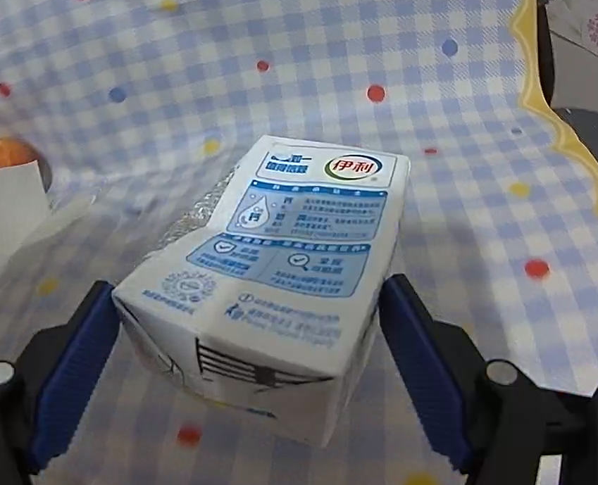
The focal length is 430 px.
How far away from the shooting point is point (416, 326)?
0.317ft

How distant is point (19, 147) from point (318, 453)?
0.383 meters

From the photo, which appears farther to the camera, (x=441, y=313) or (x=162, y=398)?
(x=441, y=313)

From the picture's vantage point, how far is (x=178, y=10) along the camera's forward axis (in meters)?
0.297

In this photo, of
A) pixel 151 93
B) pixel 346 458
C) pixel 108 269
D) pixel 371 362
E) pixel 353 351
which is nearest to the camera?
pixel 353 351

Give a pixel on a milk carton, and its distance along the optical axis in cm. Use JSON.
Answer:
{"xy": [277, 274], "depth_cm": 11.8}

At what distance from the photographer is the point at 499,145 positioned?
0.303 meters

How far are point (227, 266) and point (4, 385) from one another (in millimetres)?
70

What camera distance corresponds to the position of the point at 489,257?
0.230m

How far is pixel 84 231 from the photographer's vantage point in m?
0.287

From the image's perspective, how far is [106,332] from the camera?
0.102 m

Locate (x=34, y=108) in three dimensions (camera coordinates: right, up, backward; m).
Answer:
(-0.245, 0.119, -0.335)

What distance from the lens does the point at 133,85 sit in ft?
1.090

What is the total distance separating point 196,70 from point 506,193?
0.260 m

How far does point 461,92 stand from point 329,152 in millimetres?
238

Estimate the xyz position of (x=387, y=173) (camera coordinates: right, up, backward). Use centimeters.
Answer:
(3.3, 2.5, -15.6)

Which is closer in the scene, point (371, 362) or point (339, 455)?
point (339, 455)

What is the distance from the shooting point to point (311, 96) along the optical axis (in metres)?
0.356
